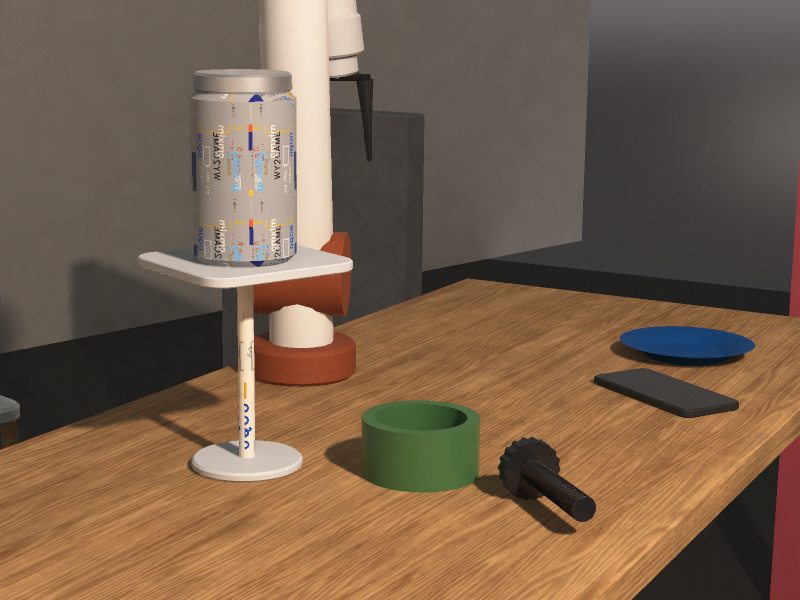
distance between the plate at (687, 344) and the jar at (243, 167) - 0.70 m
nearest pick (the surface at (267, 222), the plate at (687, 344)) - The surface at (267, 222)
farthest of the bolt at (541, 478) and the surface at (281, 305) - The surface at (281, 305)
